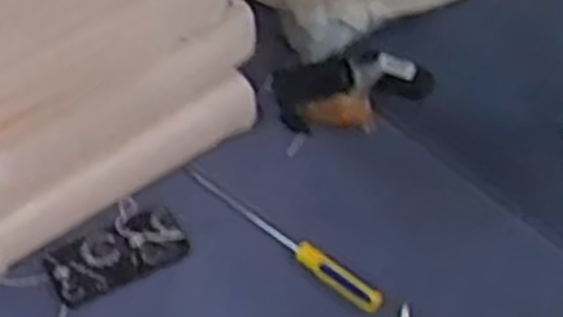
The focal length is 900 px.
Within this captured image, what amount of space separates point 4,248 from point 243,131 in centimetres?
36.7

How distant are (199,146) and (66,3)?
1.067 feet

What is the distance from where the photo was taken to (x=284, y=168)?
3.891 feet

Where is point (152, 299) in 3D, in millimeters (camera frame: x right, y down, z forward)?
(-150, 165, 1042)

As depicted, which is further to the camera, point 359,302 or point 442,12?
point 442,12

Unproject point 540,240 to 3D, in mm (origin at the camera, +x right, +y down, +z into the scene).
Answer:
(329, 105, 1153)

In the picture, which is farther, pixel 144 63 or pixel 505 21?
pixel 505 21

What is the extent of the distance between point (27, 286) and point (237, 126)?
36.3 centimetres

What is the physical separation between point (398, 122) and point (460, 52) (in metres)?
0.269

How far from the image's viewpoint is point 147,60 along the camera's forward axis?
3.526 feet

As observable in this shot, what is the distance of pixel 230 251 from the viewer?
1.091 metres

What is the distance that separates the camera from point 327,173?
1.194 meters

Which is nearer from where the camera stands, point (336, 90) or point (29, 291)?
point (29, 291)

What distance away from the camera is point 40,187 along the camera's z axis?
3.350ft

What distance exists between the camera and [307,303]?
1.040 m

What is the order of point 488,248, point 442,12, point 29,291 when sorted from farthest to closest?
point 442,12
point 488,248
point 29,291

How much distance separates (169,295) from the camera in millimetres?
1049

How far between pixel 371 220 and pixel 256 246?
0.158 m

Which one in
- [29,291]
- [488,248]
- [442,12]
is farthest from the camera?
[442,12]

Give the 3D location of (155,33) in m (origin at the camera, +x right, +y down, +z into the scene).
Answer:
(-0.150, -0.149, 1.059)

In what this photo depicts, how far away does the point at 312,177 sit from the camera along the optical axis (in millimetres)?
1184

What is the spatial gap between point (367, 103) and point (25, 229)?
49.1cm

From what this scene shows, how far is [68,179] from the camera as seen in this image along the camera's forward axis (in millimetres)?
1059
